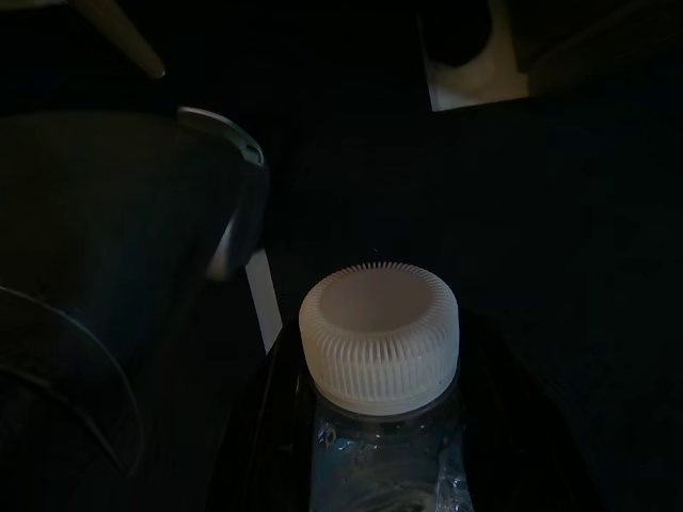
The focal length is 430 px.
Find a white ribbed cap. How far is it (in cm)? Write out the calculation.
Pixel: (378, 322)
Endpoints: (305, 349), (458, 329)
Apparent size = sqrt((458 - 305)^2 + (349 - 329)^2) = 154 px
Real size ≈ 2.6 cm
Distance = focal length * real size / apparent size = 430 * 2.6 / 154 = 7.3 cm
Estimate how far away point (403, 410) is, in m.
0.07
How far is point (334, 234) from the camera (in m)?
0.61
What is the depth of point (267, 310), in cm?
61.0
